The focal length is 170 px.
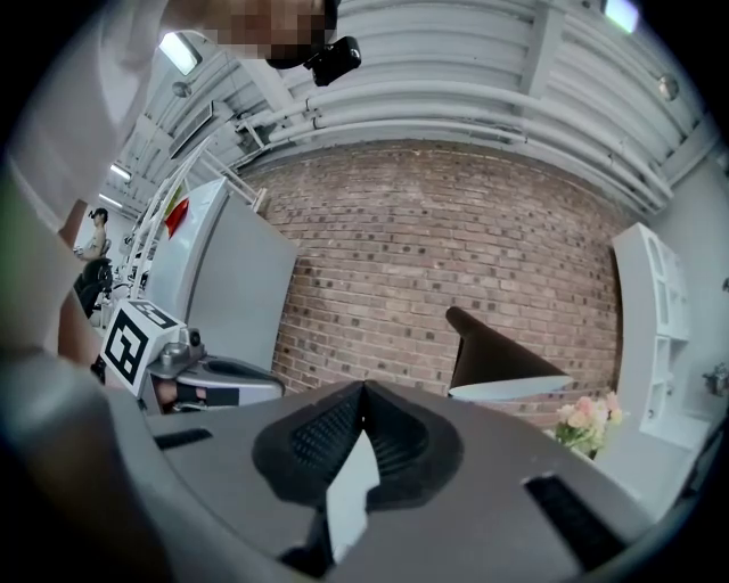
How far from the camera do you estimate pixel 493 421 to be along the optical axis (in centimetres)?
4.6

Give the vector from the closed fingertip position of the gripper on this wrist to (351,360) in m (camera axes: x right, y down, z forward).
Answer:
(-0.060, 0.280, 0.711)

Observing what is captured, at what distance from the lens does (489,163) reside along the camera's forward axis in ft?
2.861

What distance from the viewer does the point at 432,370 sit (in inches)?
28.50

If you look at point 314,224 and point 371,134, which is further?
point 371,134

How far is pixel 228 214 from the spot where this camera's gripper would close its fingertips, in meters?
0.700

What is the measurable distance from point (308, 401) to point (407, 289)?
79.6 centimetres

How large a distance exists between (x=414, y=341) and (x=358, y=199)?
892mm

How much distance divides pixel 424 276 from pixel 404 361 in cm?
42.2

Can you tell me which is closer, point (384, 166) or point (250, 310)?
point (250, 310)

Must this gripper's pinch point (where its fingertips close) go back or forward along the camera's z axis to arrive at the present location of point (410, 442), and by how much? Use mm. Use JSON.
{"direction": "back", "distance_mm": 49}

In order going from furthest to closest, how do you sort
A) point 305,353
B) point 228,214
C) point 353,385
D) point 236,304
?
point 305,353
point 236,304
point 228,214
point 353,385

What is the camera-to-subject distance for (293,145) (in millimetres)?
1396

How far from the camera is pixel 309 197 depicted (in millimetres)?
1122

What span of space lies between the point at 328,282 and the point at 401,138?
1276 mm

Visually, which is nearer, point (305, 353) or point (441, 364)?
point (441, 364)

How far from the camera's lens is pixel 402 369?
0.755m

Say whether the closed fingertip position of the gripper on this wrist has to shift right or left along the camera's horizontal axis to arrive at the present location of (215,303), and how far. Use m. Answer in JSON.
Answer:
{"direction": "left", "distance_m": 0.523}

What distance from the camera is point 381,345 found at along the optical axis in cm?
80.1

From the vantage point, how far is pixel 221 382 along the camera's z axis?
0.123 m

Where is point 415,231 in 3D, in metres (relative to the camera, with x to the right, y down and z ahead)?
(0.272, -0.332, 0.882)

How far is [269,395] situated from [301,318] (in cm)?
82.0

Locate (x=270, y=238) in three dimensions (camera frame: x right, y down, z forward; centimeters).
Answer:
(-43.7, -25.4, 72.3)

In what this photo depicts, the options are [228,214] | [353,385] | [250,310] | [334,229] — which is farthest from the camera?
[334,229]

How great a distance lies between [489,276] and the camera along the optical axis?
74.7cm

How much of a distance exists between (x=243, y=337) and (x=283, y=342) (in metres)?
0.300

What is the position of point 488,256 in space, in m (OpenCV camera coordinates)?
(0.632, -0.187, 0.767)
